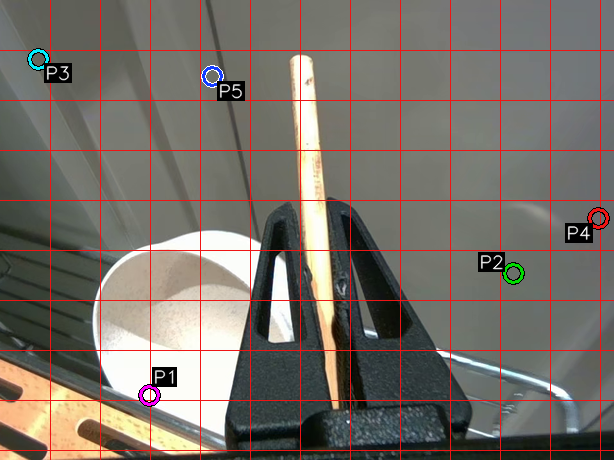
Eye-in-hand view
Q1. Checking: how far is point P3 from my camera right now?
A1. 23.8 centimetres

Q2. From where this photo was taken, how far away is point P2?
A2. 30.2 centimetres

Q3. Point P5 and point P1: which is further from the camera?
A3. point P5

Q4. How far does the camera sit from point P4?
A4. 25.0 centimetres

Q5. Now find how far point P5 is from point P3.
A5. 10.2 centimetres

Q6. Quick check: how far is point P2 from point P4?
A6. 6.8 centimetres

